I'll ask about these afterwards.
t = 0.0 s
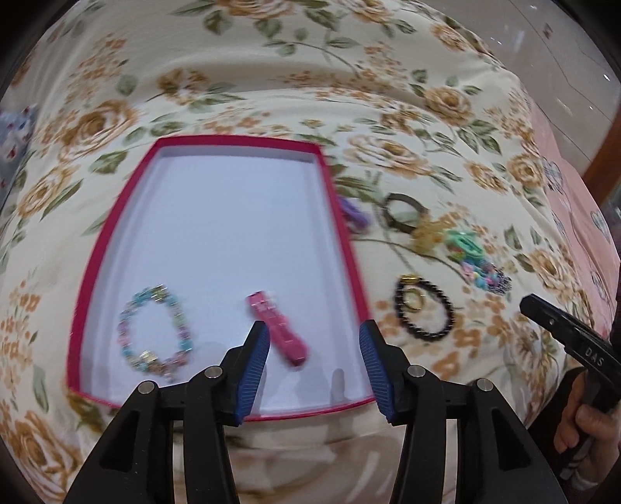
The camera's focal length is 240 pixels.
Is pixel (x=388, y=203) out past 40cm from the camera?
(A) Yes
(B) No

B

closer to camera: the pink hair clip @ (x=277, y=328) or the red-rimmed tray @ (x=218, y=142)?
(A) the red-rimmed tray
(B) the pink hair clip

B

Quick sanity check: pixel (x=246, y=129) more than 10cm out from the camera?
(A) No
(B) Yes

B

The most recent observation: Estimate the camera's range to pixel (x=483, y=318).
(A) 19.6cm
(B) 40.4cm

A

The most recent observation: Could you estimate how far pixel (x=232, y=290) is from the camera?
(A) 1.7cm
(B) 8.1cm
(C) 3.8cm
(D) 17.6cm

D

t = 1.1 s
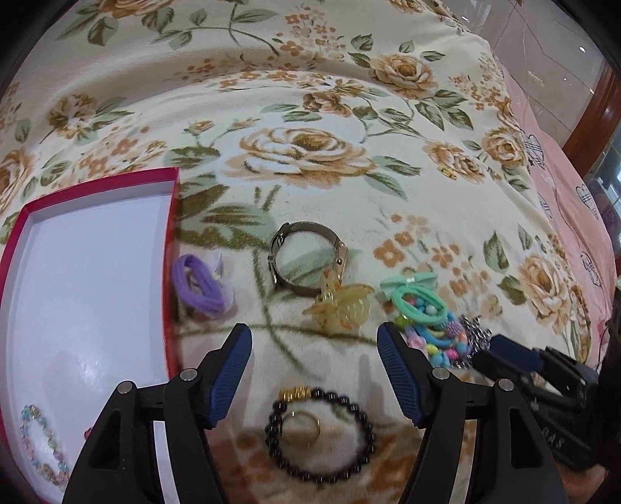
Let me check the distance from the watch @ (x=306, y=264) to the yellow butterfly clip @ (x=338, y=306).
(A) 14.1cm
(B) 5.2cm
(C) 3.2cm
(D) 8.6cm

B

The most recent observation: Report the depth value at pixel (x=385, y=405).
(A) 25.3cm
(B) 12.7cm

B

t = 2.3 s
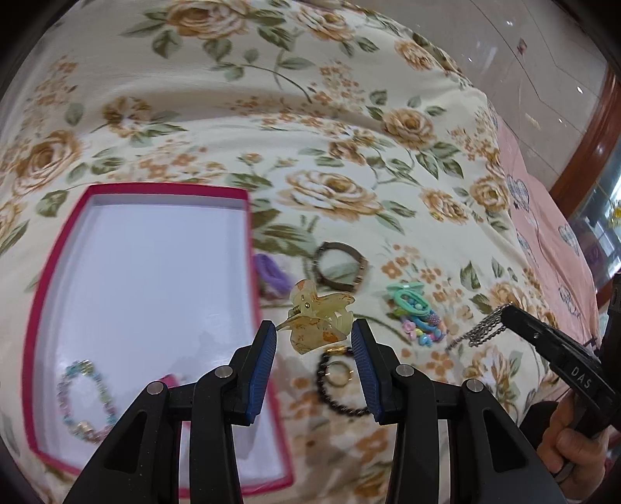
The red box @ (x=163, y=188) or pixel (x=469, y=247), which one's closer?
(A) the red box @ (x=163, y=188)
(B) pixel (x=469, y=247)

A

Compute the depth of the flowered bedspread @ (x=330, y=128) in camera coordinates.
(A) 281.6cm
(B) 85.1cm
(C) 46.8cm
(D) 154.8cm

C

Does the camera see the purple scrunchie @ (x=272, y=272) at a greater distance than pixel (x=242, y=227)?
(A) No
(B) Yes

A

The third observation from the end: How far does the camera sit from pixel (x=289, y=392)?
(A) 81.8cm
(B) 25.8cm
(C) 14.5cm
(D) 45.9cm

C

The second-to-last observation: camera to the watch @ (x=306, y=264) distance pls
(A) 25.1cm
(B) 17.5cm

B

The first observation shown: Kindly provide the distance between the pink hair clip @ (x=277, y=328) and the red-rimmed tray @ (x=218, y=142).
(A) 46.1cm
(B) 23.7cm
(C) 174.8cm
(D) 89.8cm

B

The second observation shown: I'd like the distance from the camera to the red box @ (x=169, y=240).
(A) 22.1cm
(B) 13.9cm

B

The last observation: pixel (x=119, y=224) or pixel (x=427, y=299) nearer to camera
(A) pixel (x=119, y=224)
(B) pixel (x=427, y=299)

A

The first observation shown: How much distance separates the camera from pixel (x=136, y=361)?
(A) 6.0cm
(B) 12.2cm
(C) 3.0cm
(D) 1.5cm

B

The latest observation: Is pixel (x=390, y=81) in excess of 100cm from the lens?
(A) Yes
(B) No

B

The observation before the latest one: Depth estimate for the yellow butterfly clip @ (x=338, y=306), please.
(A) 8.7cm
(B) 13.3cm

B

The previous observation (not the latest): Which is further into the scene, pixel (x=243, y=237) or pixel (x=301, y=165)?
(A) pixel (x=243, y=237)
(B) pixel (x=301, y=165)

B

